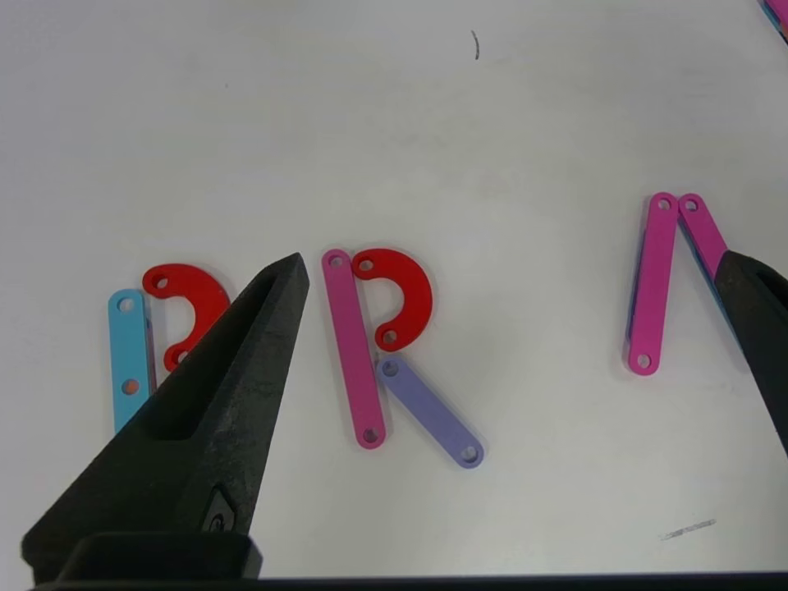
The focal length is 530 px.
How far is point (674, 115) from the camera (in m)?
0.416
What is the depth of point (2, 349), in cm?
32.4
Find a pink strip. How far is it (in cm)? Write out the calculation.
Location: (346, 317)
Endpoints: (334, 250), (373, 448)
Size in pixels = sqrt((373 - 334)^2 + (448 - 250)^2) = 202 px
True size ≈ 13.1 cm
Distance = focal length * true size / size in pixels = 530 * 13.1 / 202 = 34.4 cm
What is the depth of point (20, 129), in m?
0.370
